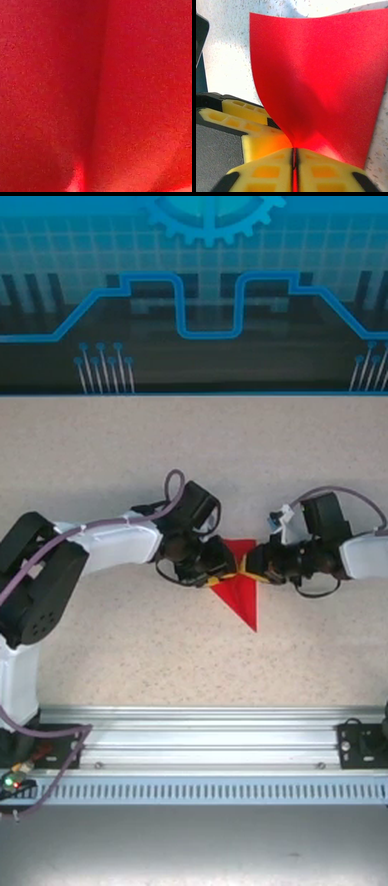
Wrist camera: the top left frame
distance from camera to the paper located at <87, 42>?
~7.6 cm.
Is the spot at pixel <50, 37> located more distant from the camera compared to the spot at pixel <166, 149>? (yes/no)
No.
How far away from the viewer does the spot at pixel <179, 37> sit?
~8.8 cm.
